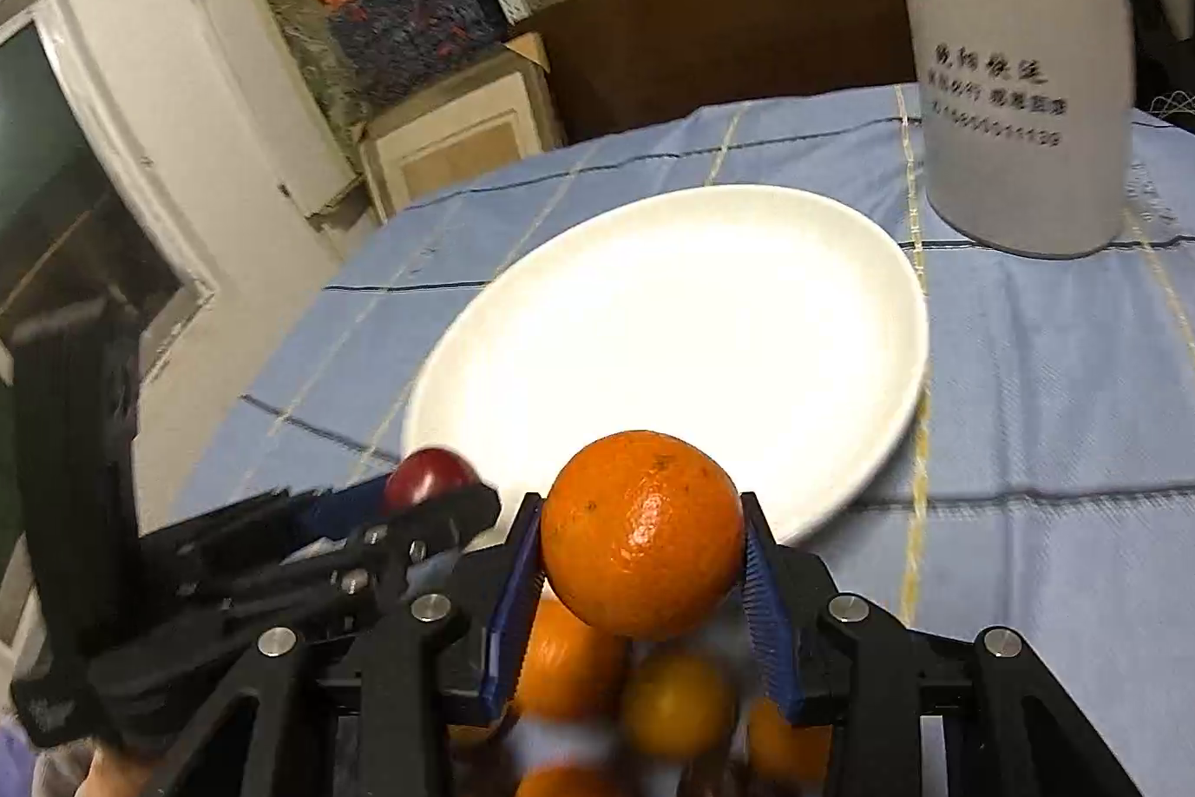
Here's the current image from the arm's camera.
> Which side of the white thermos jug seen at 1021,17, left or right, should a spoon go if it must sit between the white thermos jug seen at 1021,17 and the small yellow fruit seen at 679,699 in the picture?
left
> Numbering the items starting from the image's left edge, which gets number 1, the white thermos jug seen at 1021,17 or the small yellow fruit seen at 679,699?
the small yellow fruit
